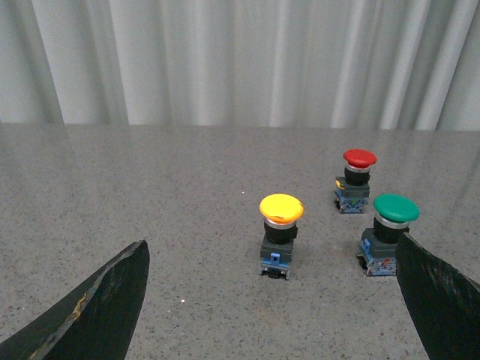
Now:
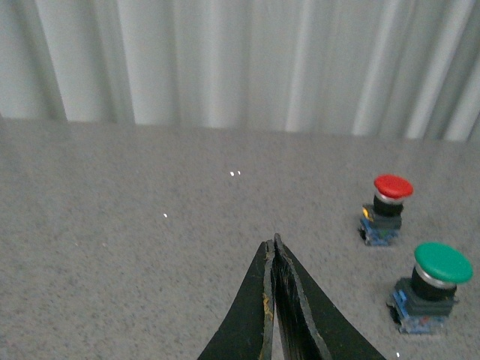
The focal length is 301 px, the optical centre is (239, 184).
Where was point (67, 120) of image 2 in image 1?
[65, 123]
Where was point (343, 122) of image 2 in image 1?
[322, 116]
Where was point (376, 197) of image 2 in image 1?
[346, 169]
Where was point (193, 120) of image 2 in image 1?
[183, 118]
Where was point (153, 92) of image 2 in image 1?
[145, 93]
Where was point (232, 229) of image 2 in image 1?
[221, 205]
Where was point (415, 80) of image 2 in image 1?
[385, 75]
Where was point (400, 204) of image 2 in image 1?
[367, 172]
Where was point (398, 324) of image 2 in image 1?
[365, 269]
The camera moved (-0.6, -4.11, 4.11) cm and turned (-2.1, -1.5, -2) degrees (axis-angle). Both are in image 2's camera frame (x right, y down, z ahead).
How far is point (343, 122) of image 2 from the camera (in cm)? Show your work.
Match in image 1: (322, 116)
Lens distortion: small
With the camera's turn undone = (322, 116) rotated by (2.1, 1.5, 2) degrees = (334, 107)
Shift in y = 107 − 122 = -15 px
Pixels from centre = 107 − 184 = -77 px
Depth = (focal length × move down − pixels from centre × move ahead) ÷ shift = (301 × (-4.11) − (-77) × 4.11) ÷ (-15) = (-1237.11 − (-316.47)) ÷ (-15) = -920.64 ÷ (-15) = 61.4 cm
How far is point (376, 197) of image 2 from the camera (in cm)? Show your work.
Match in image 1: (346, 169)
Lens distortion: small
With the camera's turn undone = (346, 169) rotated by (2.1, 1.5, 2) degrees = (356, 162)
Shift in y = 162 − 197 = -35 px
Pixels from centre = 162 − 184 = -22 px
Depth = (focal length × move down − pixels from centre × move ahead) ÷ shift = (301 × (-4.11) − (-22) × 4.11) ÷ (-35) = (-1237.11 − (-90.42)) ÷ (-35) = -1146.69 ÷ (-35) = 32.8 cm
